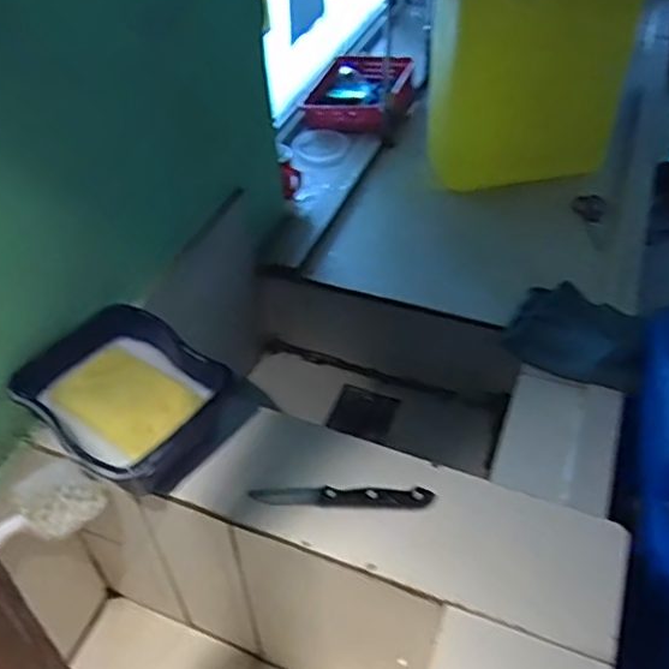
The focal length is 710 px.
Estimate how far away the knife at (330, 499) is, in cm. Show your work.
Opposite edges: (249, 497), (434, 499)
True size across the view ≈ 18.4 cm
Size in pixels = √((434 - 249)² + (499 - 497)²) = 185 px
Distance from the camera = focal length · true size / size in pixels = 710 · 18.4 / 185 = 70.6 cm
